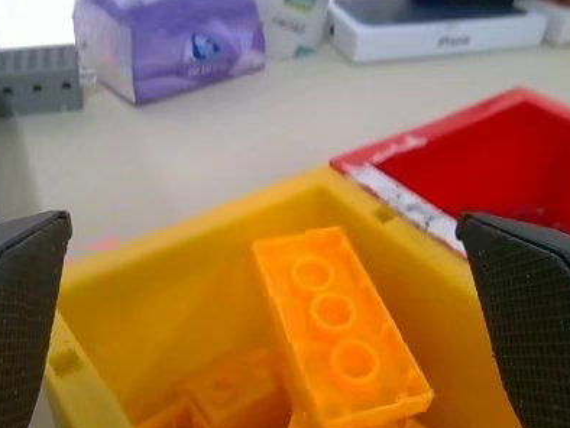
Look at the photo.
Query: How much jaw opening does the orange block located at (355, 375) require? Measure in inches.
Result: 1.3
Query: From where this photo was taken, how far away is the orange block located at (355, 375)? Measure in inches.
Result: 6.1
